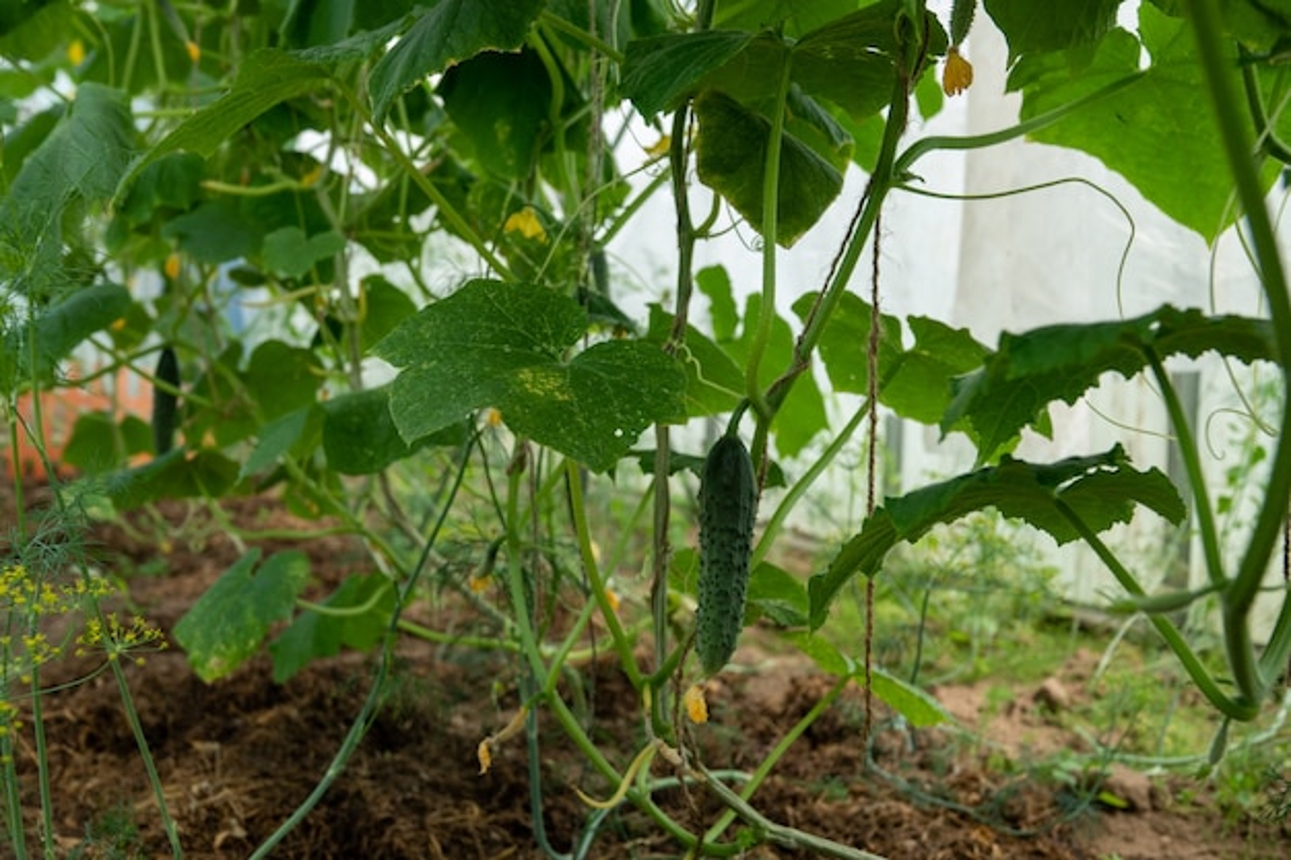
Determine the length of the large green leaf at <1007, 495>. (in cm)
17.8 centimeters
width of the small cucumber at <724, 549> in cm?
2.5 centimeters
Checking: how far is the large green leaf at <1007, 495> from my camera right now in cm?
87.6 centimeters
How long does the small cucumber at <724, 549> measure from end to end in cm?
11.5 centimeters
